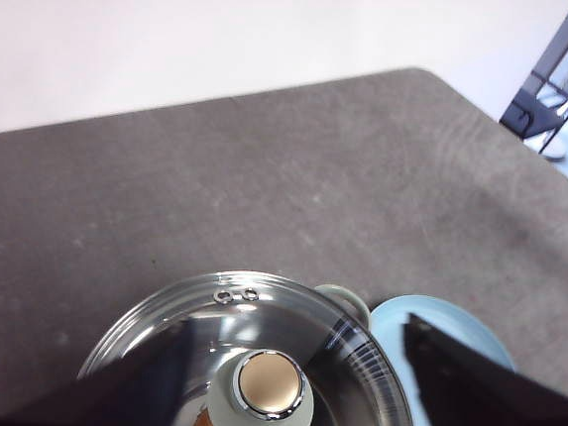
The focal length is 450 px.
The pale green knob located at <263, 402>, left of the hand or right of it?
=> Left.
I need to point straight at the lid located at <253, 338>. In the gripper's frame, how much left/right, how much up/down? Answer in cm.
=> Left 4.2 centimeters / down 15.3 centimeters.
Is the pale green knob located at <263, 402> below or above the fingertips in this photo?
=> Below.
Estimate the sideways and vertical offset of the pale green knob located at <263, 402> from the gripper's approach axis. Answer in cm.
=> Left 2.2 centimeters / down 11.4 centimeters.
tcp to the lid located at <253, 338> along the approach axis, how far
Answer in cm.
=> 23.0 centimeters.
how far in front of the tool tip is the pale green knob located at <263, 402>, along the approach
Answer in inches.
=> 4.0 inches.
